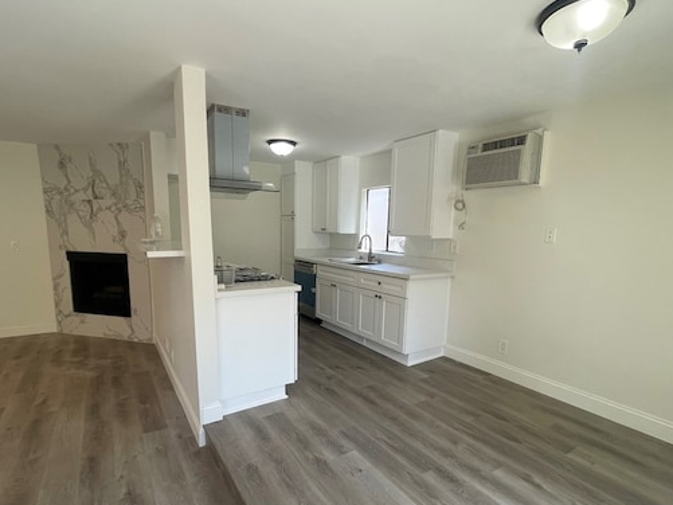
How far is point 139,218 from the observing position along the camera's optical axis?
4029 millimetres

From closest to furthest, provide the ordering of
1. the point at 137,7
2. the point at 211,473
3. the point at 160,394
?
1. the point at 137,7
2. the point at 211,473
3. the point at 160,394

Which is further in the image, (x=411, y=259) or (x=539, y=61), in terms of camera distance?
(x=411, y=259)

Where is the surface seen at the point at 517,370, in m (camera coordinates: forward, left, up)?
(3.02, -1.60, -1.06)

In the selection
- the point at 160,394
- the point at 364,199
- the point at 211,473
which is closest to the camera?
the point at 211,473

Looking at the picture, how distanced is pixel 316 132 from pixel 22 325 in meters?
4.33

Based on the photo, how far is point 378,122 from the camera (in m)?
3.18

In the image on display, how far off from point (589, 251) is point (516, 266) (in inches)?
21.5

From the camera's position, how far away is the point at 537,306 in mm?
2916

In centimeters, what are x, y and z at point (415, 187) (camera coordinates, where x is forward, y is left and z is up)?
(361, -80, 65)

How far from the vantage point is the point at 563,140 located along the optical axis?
280 cm

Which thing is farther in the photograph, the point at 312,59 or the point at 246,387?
the point at 246,387

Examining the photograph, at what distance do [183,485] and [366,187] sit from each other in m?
3.91

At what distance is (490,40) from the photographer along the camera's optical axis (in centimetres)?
181

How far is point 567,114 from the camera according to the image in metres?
2.77

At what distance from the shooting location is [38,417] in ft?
7.83

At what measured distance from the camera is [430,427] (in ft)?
7.55

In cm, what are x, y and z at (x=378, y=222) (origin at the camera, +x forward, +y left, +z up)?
(476, -56, 39)

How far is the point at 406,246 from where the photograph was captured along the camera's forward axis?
13.7 ft

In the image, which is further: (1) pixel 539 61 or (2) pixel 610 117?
(2) pixel 610 117

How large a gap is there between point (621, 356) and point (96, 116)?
14.9 feet

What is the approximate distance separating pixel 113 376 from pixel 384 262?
3.23m

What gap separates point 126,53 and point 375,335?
9.89 ft
